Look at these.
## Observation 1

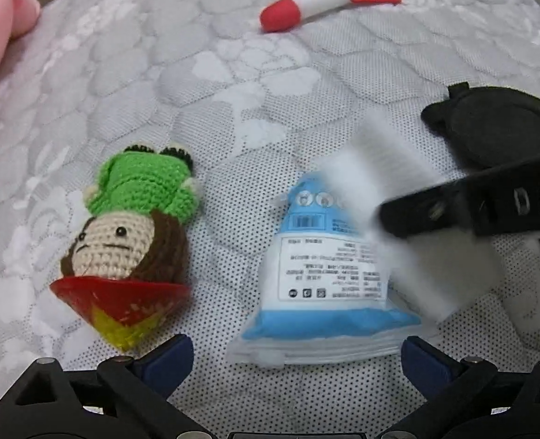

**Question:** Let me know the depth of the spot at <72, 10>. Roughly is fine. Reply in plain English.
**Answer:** The camera is 44 cm from the spot at <72, 10>.

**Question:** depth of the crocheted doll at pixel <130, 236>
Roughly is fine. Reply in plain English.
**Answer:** That's 16 cm.

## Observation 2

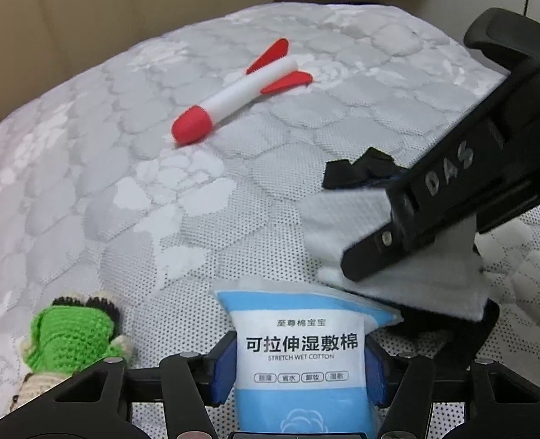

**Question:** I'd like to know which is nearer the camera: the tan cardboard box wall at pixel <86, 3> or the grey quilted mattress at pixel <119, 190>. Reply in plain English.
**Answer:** The grey quilted mattress is nearer the lens.

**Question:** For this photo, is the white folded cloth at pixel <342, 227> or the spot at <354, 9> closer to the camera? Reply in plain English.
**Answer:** Pretty sure it's the white folded cloth at pixel <342, 227>.

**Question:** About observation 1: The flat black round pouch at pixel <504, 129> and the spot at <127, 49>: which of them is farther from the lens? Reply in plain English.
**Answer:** The spot at <127, 49>, by depth.

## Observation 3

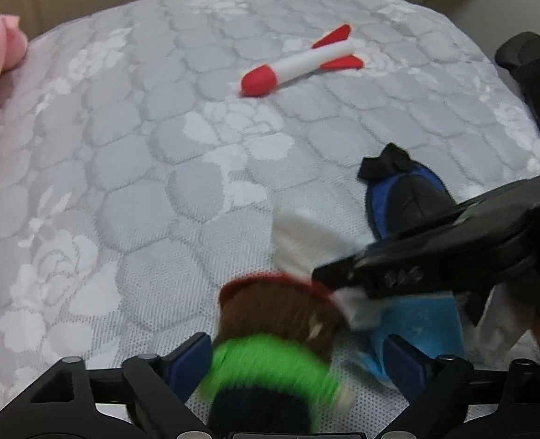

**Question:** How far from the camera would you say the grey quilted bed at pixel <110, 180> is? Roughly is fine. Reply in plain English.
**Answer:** Around 31 cm.

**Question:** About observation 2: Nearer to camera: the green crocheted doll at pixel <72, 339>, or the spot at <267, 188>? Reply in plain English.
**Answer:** The nearer one is the green crocheted doll at pixel <72, 339>.

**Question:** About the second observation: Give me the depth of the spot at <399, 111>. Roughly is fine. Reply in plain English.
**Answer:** It's about 34 cm away.

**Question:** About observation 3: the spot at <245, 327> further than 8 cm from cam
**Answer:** Yes.

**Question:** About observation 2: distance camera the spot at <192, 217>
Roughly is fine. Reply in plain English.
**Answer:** Its depth is about 27 cm.

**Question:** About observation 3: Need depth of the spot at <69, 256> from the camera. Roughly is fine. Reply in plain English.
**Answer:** It's about 26 cm away.

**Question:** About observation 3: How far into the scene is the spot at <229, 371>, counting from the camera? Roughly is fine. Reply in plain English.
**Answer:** 14 cm from the camera.

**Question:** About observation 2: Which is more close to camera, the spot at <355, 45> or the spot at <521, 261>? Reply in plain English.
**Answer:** That's the spot at <521, 261>.

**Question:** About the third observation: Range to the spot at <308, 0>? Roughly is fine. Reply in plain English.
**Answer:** Looks like 58 cm.

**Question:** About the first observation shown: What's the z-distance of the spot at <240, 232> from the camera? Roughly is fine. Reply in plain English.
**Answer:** The depth is 22 cm.

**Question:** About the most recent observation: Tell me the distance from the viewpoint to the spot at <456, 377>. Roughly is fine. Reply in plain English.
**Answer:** Maybe 8 cm.

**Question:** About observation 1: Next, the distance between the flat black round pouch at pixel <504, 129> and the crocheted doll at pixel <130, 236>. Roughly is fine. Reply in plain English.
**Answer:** Best guess: 26 cm.

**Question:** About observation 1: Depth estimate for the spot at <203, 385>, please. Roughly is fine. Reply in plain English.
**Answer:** 18 cm from the camera.

